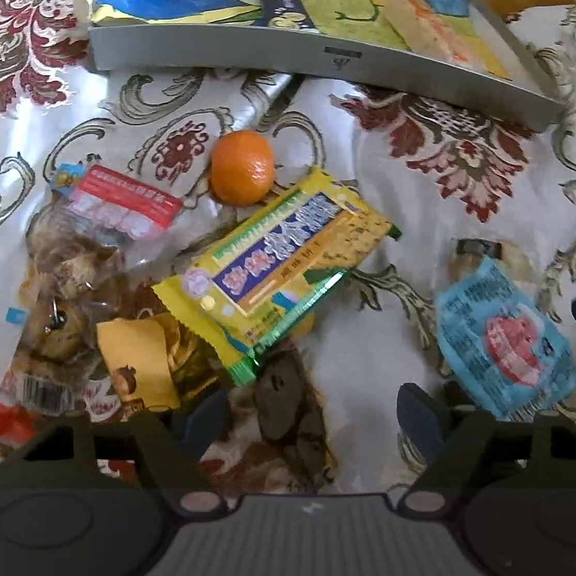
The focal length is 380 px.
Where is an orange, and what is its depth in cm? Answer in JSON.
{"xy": [241, 167], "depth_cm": 16.8}
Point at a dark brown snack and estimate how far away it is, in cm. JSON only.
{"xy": [284, 398], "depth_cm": 15.1}
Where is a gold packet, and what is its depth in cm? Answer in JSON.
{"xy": [139, 367], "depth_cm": 14.3}
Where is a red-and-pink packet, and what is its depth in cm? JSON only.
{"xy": [123, 196], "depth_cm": 16.9}
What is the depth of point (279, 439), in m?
0.144
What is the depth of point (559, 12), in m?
0.263
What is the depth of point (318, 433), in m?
0.148
